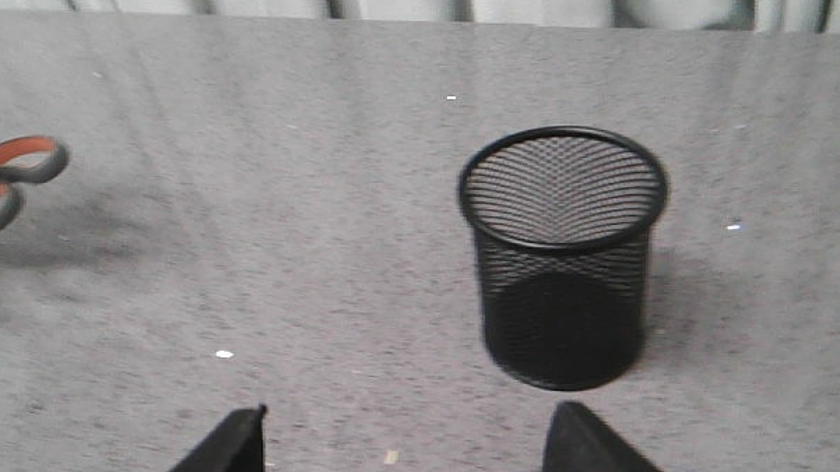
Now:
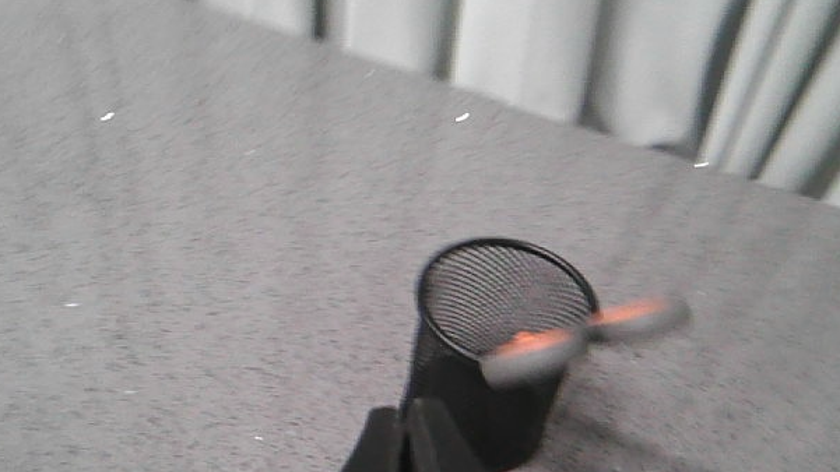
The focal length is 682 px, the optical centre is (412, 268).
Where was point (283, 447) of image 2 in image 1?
[381, 375]
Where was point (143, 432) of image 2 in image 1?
[242, 387]
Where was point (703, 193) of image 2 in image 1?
[767, 56]
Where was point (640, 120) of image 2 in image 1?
[677, 9]
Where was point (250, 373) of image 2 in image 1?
[335, 316]
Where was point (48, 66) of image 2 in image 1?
[89, 98]
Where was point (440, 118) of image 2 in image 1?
[470, 53]
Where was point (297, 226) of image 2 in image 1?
[351, 180]
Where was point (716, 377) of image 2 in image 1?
[828, 221]
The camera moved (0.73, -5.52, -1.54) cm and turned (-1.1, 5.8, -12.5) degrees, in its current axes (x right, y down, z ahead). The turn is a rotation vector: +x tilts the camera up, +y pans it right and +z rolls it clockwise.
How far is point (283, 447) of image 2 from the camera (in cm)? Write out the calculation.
In image 1: (381, 375)
Lens distortion: small
Without the rotation = (381, 375) rotated by (1.1, -5.8, 12.5) degrees = (291, 346)
Shift in y = 346 - 447 = -101 px
Pixels from centre = 346 - 268 = 78 px
Depth = (focal length * move down - pixels from centre * move ahead) / shift = (682 * (-5.52) - 78 * (-1.54)) / (-101) = (-3764.64 - (-120.12)) / (-101) = -3644.52 / (-101) = 36.1 cm
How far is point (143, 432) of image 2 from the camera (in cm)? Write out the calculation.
In image 1: (242, 387)
Lens distortion: small
Without the rotation = (242, 387) rotated by (1.1, -5.8, 12.5) degrees = (146, 329)
Shift in y = 329 - 432 = -103 px
Pixels from centre = 329 - 268 = 61 px
Depth = (focal length * move down - pixels from centre * move ahead) / shift = (682 * (-5.52) - 61 * (-1.54)) / (-103) = (-3764.64 - (-93.94)) / (-103) = -3670.7 / (-103) = 35.6 cm
